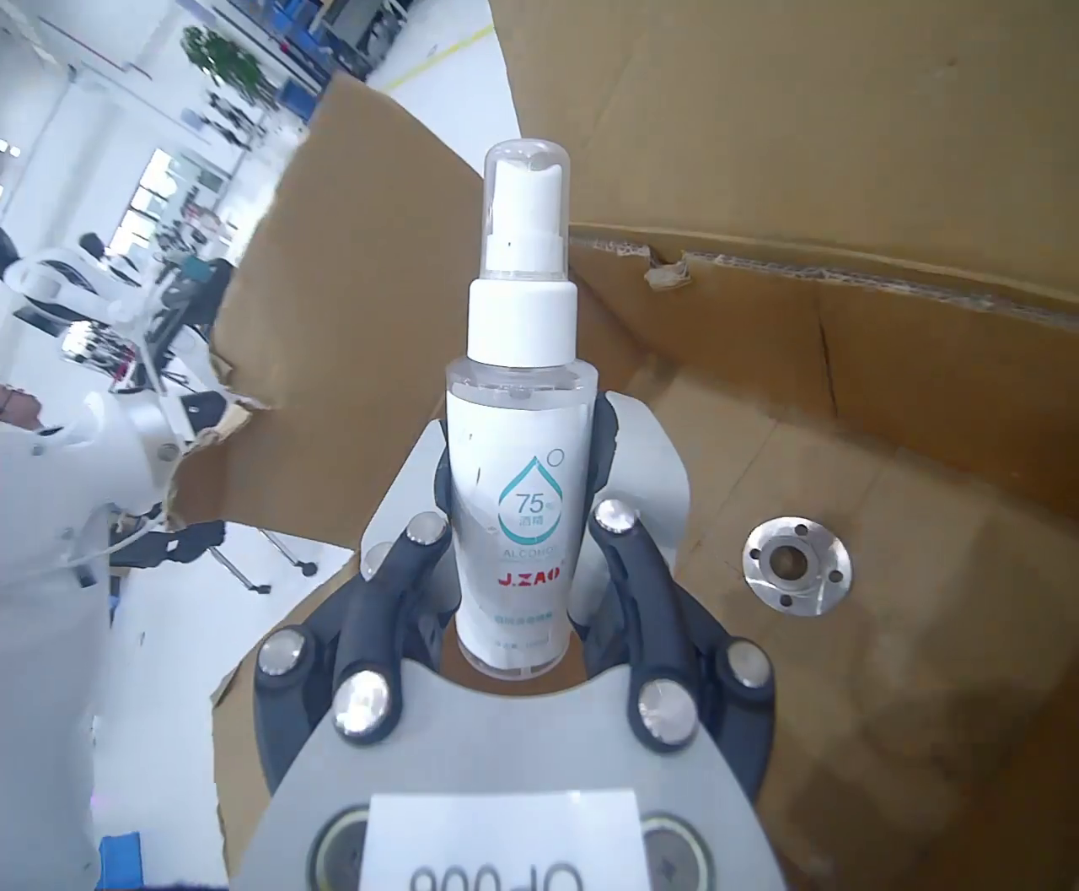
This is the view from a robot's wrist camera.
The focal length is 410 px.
If the green plant should be pushed away from the round metal flange, do the fingers go on its right or left side in the camera image?
1: right
2: left
Answer: 1
For which would a laser rangefinder at the camera measure a shorter light flight time: the green plant or the round metal flange?
1: the round metal flange
2: the green plant
Answer: 1
To swap the places of the green plant and the round metal flange, which way in the image must the green plant move, left or right?
1: left
2: right
Answer: 2
Suppose a person claims the green plant is closer to the lens than the round metal flange. Is that person wrong or right?
1: wrong
2: right
Answer: 1
